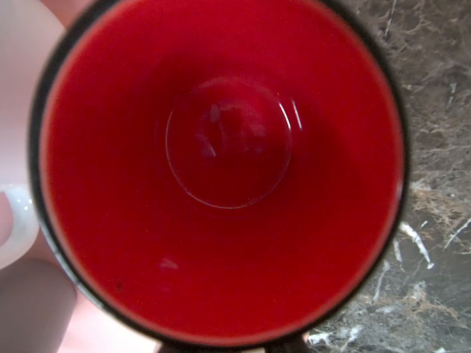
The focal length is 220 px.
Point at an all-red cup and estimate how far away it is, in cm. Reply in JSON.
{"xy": [220, 144], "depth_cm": 13.2}
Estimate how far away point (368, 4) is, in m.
0.120
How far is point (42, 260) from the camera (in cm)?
15.3
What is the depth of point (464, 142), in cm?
14.0
